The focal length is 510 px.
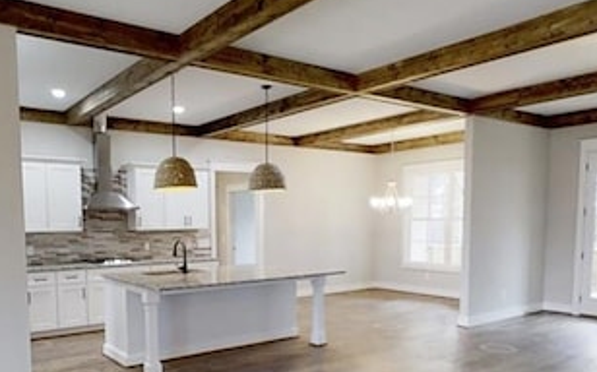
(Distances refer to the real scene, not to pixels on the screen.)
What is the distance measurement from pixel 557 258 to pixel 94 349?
662cm

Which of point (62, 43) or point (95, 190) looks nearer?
point (62, 43)

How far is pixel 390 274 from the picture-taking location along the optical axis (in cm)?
998

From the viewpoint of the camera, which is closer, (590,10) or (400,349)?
(590,10)

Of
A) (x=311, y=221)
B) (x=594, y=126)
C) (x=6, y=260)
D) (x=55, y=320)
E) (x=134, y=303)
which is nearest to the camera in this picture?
(x=6, y=260)

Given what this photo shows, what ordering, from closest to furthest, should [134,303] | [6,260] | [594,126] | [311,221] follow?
[6,260] < [134,303] < [594,126] < [311,221]

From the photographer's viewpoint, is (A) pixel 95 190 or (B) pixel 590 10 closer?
(B) pixel 590 10

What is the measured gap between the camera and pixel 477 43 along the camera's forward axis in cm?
461

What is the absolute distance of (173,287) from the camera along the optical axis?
436cm

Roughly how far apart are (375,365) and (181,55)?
330 cm

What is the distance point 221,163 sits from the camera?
815 cm

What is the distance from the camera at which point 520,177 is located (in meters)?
7.70

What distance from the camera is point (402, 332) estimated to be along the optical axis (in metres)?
6.34

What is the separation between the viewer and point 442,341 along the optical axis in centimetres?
588

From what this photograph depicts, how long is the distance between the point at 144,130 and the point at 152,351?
380 centimetres

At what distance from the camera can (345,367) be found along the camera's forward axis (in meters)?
4.81

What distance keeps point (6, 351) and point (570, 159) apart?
301 inches

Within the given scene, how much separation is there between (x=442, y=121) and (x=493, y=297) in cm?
256

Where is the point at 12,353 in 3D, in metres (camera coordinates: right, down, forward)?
(-1.97, 1.15, 3.20)

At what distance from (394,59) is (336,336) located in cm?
313

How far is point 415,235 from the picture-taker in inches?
382

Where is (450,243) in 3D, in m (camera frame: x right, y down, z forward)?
(2.58, 1.06, 9.24)

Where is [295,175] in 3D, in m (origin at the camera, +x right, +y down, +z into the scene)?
(-0.10, -0.12, 9.10)
